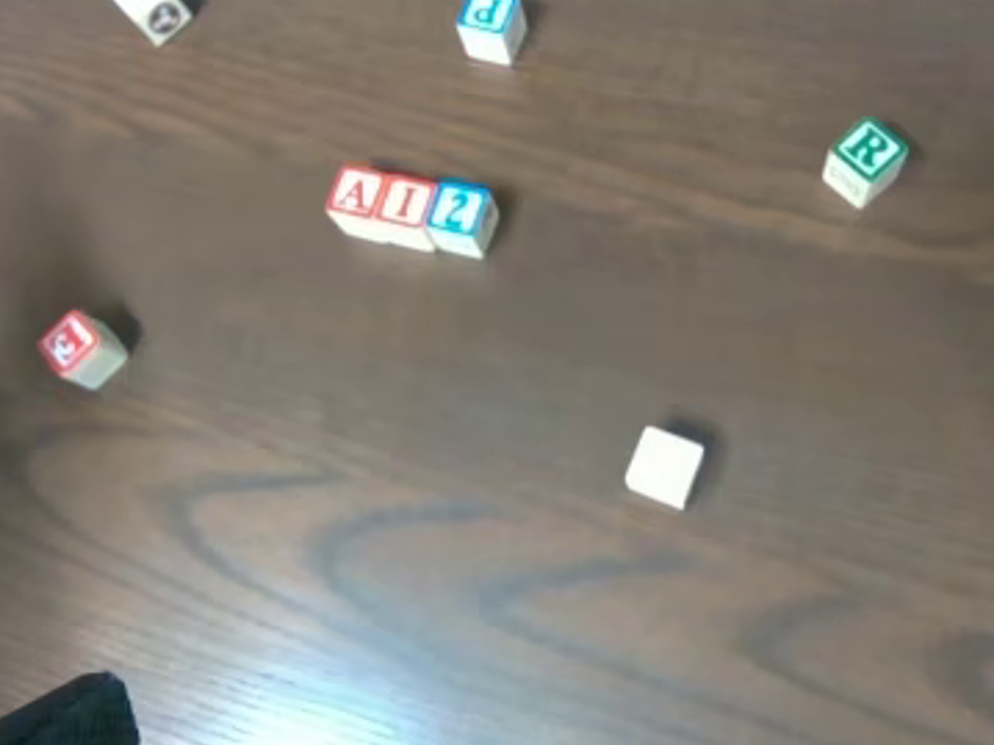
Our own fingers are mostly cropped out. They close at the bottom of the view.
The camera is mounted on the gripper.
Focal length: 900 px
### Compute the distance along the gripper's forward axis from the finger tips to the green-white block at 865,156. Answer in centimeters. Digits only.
41.3

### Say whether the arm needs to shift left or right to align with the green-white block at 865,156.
right

